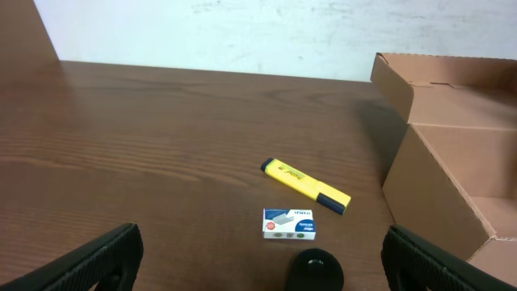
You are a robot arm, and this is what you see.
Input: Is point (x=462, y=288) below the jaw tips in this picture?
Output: yes
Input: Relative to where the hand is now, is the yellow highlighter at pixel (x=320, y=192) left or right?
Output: right
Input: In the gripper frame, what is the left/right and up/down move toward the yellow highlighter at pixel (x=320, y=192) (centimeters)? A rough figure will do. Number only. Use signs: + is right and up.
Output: 7, -11
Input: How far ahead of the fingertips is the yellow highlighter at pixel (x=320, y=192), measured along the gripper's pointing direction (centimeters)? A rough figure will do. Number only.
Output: 18
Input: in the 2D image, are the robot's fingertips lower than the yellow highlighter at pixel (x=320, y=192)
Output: yes
